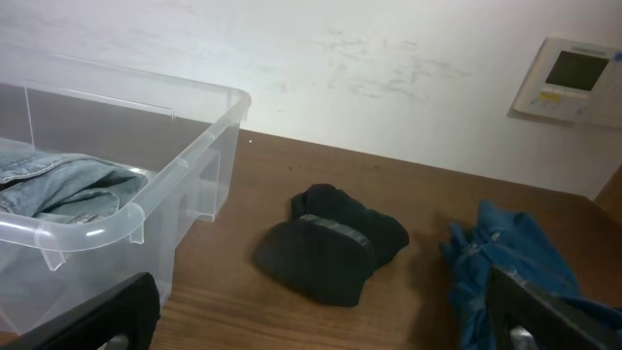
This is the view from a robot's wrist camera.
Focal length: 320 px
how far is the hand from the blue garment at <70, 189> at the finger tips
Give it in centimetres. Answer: 35.1 centimeters
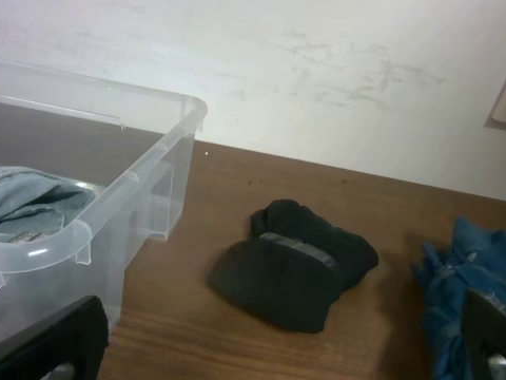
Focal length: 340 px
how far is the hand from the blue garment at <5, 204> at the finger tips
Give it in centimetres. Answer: 35.1 centimeters
